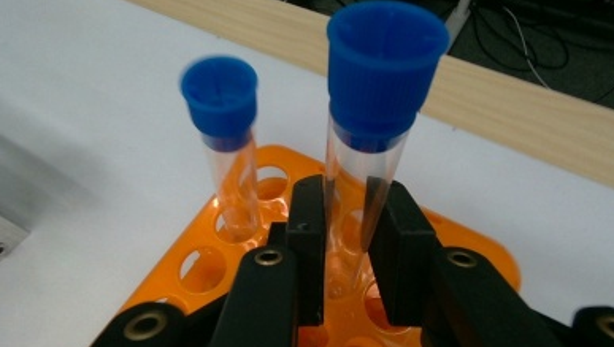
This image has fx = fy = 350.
In camera coordinates, the blue-capped tube at 376,122 has a depth of 5 cm.
When pixel 516,238 and pixel 56,15 are compared by distance to the camera, the closer is pixel 516,238.
The nearer to the camera, of pixel 329,328 and pixel 427,144, is pixel 329,328.
The photo places pixel 70,254 at a depth of 19 cm.
The z-distance from the camera to pixel 168,163 is 22 cm.
